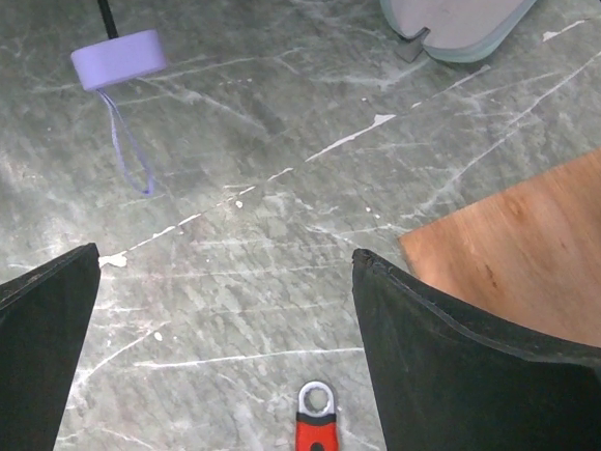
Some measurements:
how far left or right do the fingers have to go to be in line with the wooden board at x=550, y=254
In cm, please. A rough figure will do. Format: JSON Count right as positive.
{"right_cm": 28}
lateral delta fingertips to the lavender strap at x=126, y=171
In cm, please. A rough figure will do. Format: JSON Count right as positive.
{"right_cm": -11}
Are the gripper fingertips closer than 50 centimeters to the red-handled wrench? Format: JSON
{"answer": true}
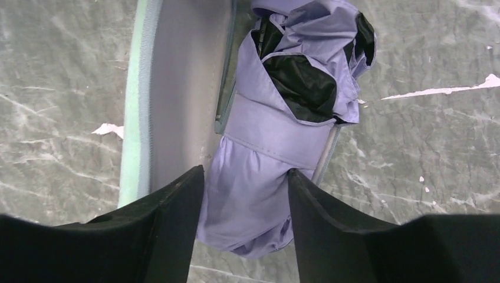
how far left or right do the fingers have to go to be in line with the umbrella fabric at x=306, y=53
In cm, please. A rough figure will do. Format: JSON Use signs: + is right.
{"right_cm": 3}
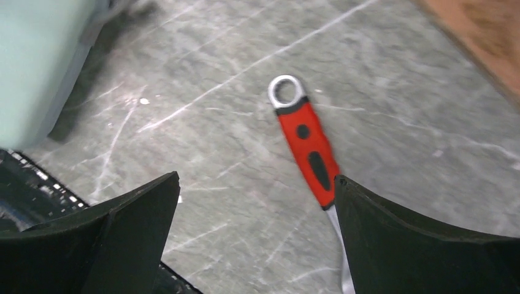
how far left or right do the fingers have to go to be in line with the red handle
In cm, please. A rough figure will do. Format: JSON Use signs: + is right.
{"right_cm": 5}
